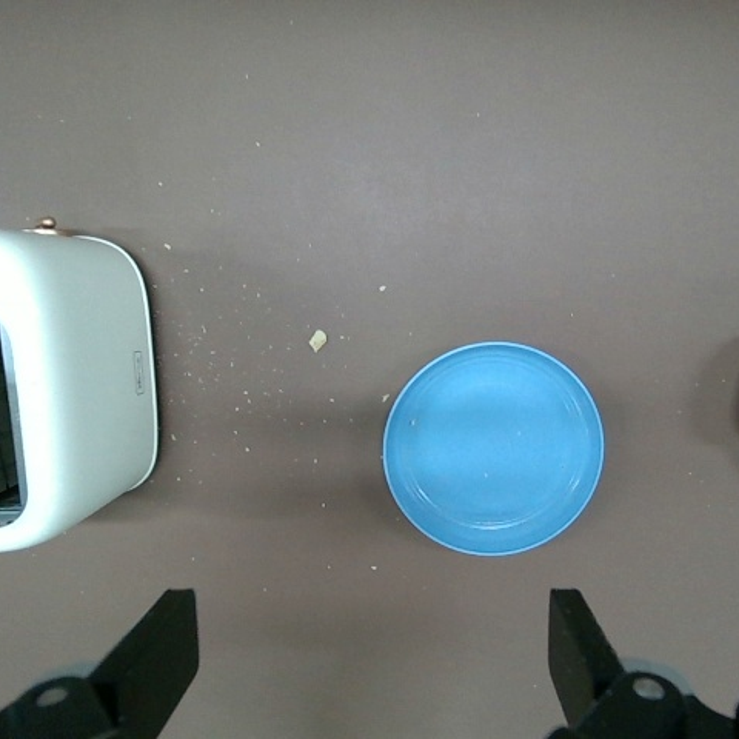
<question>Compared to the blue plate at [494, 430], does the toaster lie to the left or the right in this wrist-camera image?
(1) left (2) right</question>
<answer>1</answer>
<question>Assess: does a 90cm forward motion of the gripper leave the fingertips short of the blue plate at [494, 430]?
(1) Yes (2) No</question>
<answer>2</answer>
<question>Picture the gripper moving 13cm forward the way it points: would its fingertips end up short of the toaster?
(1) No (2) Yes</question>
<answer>2</answer>
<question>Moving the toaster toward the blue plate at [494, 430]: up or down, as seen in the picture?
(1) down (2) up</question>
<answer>1</answer>
